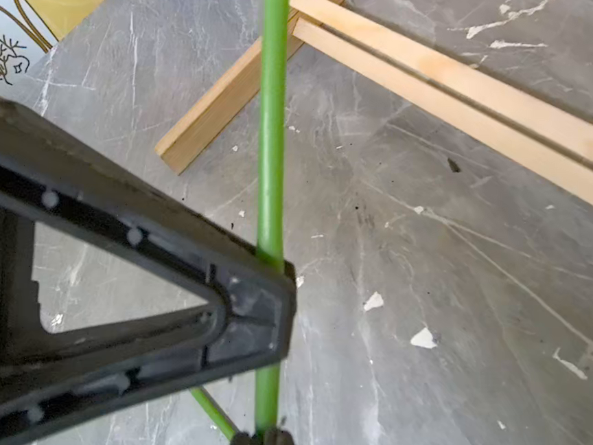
How far is the spot at (367, 305) from where the picture was taken? Reply in plain English.
The depth is 24.7 cm.
Can you tell if the spot at (530, 366) is more than 10 cm away from the camera?
yes
What's the camera's distance to the spot at (429, 307)? Reply in plain English.
I'd estimate 23.8 cm.
What distance is the spot at (257, 367) from the camera at? Reply in plain English.
Roughly 8.3 cm.
What depth does the camera see the spot at (225, 236) at? Reply in plain English.
Its depth is about 8.1 cm.
Which is at less depth: the spot at (202, 62) or the spot at (341, 211)? Reply in plain English.
The spot at (341, 211) is closer to the camera.
